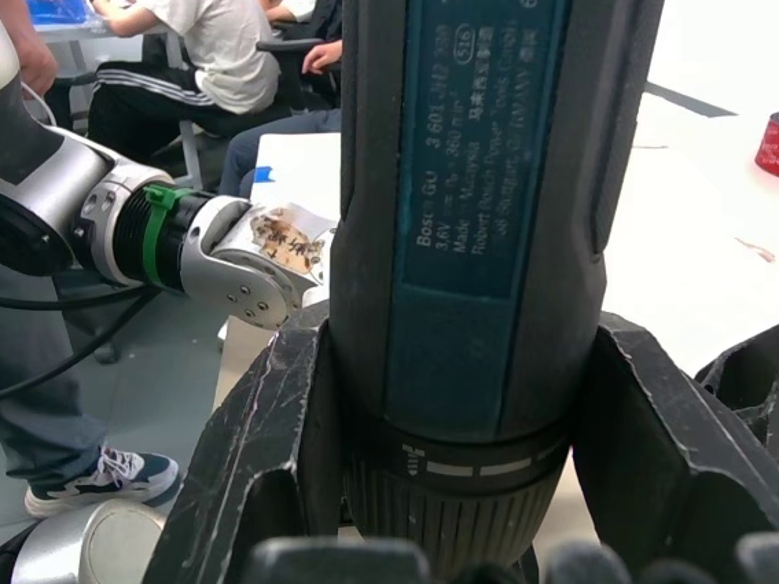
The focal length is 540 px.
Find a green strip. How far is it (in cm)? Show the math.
Location: (161, 197)
Edges: (144, 265), (170, 187)
Apparent size = √((170 − 144)² + (265 − 187)²) = 82 px
True size ≈ 4.2 cm
Depth = focal length × true size / apparent size = 540 × 4.2 / 82 = 27.7 cm
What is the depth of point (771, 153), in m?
0.56
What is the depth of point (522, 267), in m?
0.06
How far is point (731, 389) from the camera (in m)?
0.14
